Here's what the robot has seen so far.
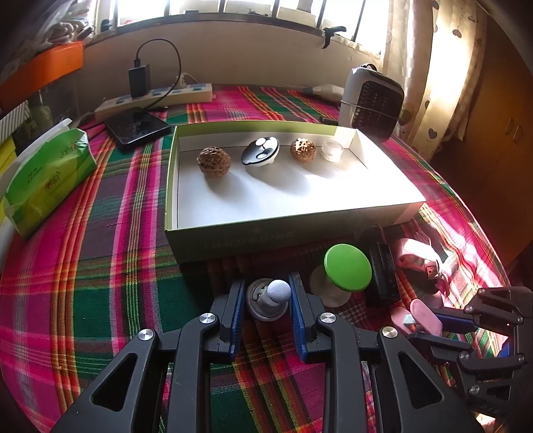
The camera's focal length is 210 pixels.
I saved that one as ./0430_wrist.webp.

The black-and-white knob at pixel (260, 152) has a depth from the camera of 19.8 centimetres.
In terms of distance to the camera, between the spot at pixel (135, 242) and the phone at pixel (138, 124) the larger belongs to the phone at pixel (138, 124).
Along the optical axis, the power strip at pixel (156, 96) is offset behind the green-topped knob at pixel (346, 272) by 18.0 centimetres.
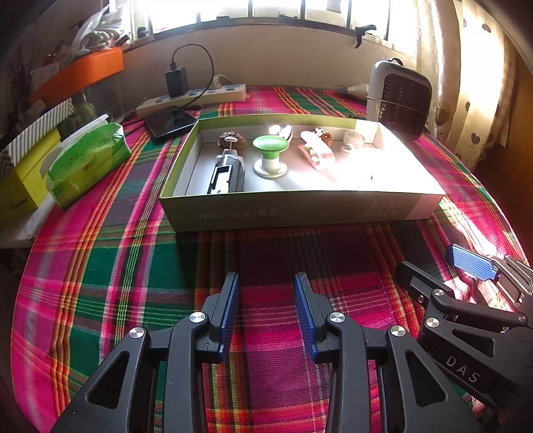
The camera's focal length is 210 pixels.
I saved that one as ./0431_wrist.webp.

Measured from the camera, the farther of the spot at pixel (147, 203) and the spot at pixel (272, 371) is the spot at pixel (147, 203).
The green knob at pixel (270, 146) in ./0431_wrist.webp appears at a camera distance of 17.3 centimetres.
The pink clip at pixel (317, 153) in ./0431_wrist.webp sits 18.9 centimetres from the camera.
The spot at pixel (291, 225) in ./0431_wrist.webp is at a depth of 15.4 centimetres.
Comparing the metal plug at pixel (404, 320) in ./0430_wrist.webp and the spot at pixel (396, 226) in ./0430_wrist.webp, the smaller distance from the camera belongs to the metal plug at pixel (404, 320) in ./0430_wrist.webp.
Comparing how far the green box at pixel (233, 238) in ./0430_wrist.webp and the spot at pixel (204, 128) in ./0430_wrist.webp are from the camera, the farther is the spot at pixel (204, 128) in ./0430_wrist.webp.
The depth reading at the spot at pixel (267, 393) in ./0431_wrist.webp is 8.4 centimetres.
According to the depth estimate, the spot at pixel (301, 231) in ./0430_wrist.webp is 14.0 centimetres from the camera.
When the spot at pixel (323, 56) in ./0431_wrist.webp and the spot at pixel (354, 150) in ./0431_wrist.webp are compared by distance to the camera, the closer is the spot at pixel (354, 150) in ./0431_wrist.webp.
